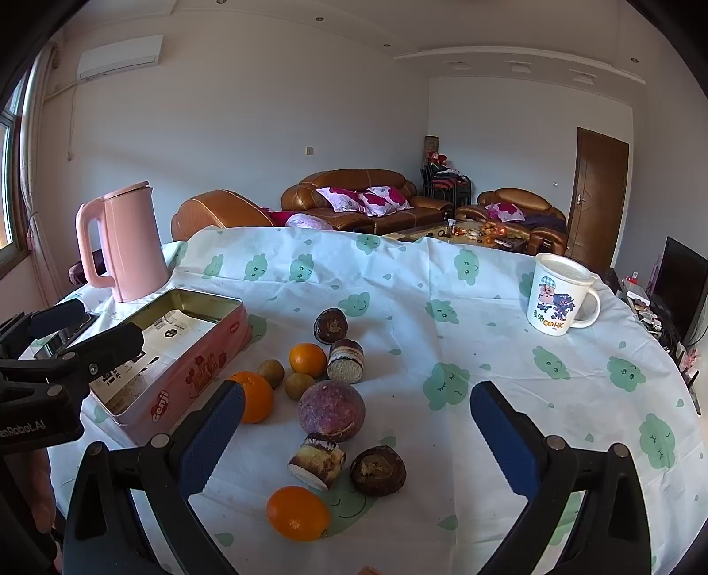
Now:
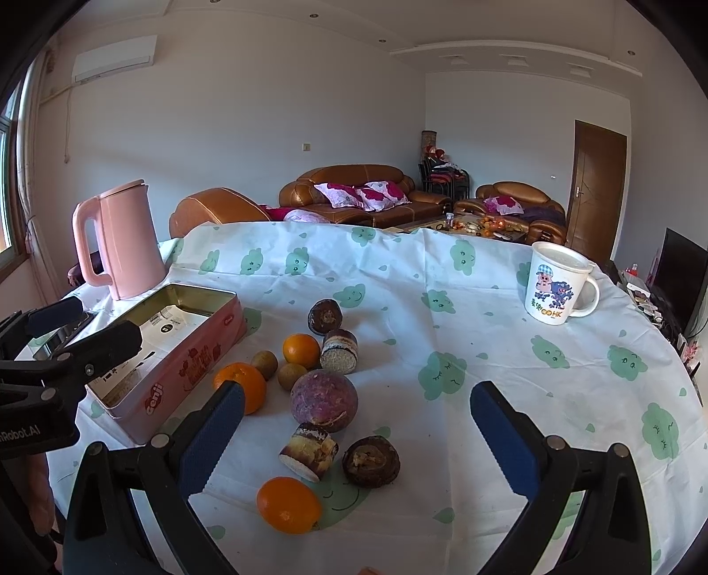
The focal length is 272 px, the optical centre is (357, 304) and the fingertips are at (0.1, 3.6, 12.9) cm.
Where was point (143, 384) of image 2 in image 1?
[150, 392]
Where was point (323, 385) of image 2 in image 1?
[332, 396]
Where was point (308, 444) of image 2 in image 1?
[317, 454]
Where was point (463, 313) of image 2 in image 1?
[466, 323]
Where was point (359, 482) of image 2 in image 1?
[366, 491]
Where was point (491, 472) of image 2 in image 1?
[494, 480]
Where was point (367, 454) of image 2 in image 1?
[375, 464]
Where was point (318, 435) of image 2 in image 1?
[327, 445]
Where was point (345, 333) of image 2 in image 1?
[351, 343]
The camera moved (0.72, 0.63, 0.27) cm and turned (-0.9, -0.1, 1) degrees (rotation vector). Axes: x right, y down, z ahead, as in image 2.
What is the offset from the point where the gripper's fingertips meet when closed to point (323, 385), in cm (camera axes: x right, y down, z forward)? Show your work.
Match in image 1: (332, 396)
Lens distortion: small
With the camera's turn undone = (332, 396) rotated by (0.9, 0.1, -1) degrees = (334, 392)
Shift in x = 334 - 323 = 11 px
Pixels from centre = 334 - 357 = -23 px
Depth = (focal length * move right - pixels from centre * move ahead) / shift = (272 * 0.72 - (-23) * 0.27) / 11 = (195.84 - (-6.21)) / 11 = 202.05 / 11 = 18.4 cm
Right of the camera ~ -2.4 cm
Down from the camera ~ 5.6 cm
Offset = (right, down, depth) - fingertips = (-2.4, 5.6, 18.4) - (0.1, 3.6, 12.9) = (-2.5, 2.0, 5.5) cm
Between the fingers? no
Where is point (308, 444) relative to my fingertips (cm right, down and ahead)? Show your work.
Match in image 1: (317, 454)
Lens distortion: too large to triangulate
Depth by eye ~ 15.3 cm
Right of the camera ~ -3.1 cm
Down from the camera ~ 8.8 cm
Offset = (right, down, depth) - fingertips = (-3.1, 8.8, 15.3) - (0.1, 3.6, 12.9) = (-3.2, 5.2, 2.4) cm
Between the fingers? no
